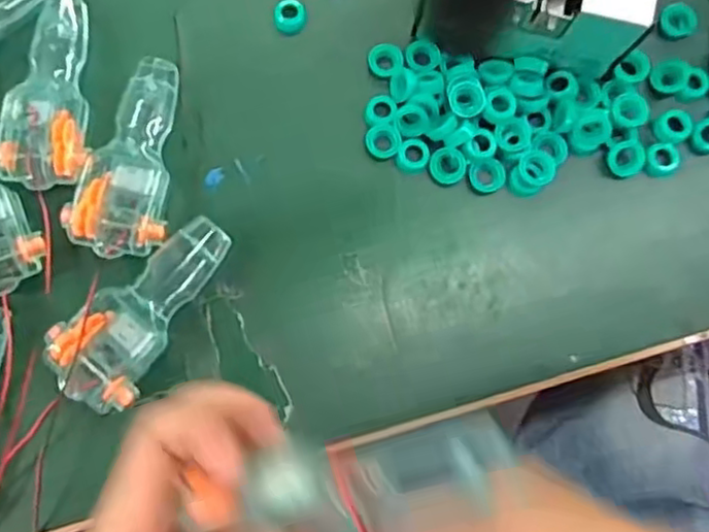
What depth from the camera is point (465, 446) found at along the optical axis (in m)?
0.257

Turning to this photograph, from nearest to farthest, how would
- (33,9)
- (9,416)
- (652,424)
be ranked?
(9,416)
(33,9)
(652,424)

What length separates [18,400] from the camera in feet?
1.274

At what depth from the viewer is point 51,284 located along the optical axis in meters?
0.404

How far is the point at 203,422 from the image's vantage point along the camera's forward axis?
0.823 ft

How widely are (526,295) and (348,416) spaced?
130mm

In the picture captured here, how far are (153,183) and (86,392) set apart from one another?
128 mm

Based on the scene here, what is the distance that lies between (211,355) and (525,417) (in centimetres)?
33.9

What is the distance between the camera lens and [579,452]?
0.591 m

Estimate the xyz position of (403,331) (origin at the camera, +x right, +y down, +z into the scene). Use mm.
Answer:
(29, 39, 421)

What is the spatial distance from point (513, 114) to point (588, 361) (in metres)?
0.156

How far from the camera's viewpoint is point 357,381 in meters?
0.416

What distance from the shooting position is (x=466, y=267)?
0.428 meters

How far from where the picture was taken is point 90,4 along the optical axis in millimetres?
440

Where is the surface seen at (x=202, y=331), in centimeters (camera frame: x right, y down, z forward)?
(-9.2, 4.0, 41.3)

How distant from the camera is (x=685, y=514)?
53.5 cm

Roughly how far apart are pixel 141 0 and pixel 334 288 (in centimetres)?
23.7

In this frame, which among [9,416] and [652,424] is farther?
[652,424]

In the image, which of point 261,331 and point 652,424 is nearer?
point 261,331

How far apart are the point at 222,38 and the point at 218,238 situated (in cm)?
14.5

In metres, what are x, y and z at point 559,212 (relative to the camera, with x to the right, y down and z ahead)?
(0.127, -0.034, 0.438)

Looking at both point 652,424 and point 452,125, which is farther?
point 652,424

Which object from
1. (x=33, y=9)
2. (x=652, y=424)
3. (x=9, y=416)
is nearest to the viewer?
(x=9, y=416)
